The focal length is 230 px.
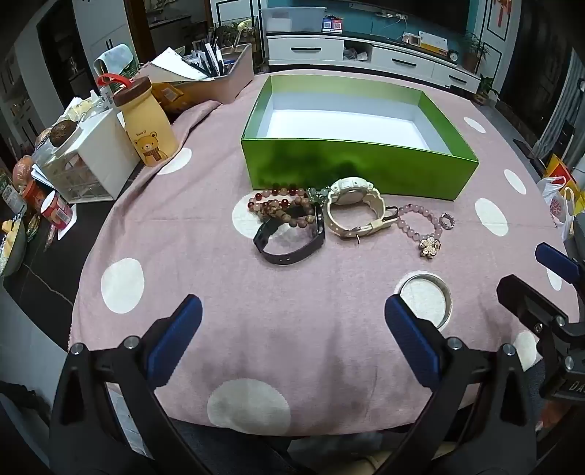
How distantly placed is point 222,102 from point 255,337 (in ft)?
1.442

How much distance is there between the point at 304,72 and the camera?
1.561 feet

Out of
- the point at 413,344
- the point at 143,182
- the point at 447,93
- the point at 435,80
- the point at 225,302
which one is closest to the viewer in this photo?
the point at 413,344

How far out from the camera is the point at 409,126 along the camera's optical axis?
1.119ft

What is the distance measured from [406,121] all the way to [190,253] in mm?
423

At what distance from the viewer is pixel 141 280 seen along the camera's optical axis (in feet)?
0.667

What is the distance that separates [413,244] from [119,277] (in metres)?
0.340

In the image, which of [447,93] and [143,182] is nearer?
[143,182]

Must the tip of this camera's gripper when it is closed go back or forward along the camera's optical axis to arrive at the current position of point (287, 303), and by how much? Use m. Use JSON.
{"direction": "forward", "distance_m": 0.062}

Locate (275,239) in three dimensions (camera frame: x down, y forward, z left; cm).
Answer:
(0.9, 22.8, 1.8)

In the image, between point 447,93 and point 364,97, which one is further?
point 447,93

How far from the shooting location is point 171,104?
0.343m

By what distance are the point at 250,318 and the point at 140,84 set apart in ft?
1.075

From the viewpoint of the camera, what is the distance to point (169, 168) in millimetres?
296

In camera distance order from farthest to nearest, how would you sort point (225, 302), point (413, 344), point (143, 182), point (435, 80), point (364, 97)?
point (435, 80) → point (364, 97) → point (143, 182) → point (225, 302) → point (413, 344)

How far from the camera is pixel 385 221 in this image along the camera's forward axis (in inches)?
8.43

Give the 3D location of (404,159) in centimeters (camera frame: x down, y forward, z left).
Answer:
(-7.6, 20.7, -11.8)

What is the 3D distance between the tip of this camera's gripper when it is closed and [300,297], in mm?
69

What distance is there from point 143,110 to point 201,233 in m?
0.207

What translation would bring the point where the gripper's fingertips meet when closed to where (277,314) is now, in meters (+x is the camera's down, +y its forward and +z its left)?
(0.038, 0.057, 0.013)

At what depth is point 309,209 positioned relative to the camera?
20.9 cm

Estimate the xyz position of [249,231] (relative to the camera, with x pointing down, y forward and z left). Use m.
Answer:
(0.000, 0.233, 0.045)

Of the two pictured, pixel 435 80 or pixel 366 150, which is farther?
pixel 435 80

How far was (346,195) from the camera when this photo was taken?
22.3 cm

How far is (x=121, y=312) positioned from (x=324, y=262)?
0.747ft

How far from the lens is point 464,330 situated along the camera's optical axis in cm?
16.3

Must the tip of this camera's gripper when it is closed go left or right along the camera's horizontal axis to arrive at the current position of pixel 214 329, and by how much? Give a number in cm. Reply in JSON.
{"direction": "left", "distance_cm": 7.0}
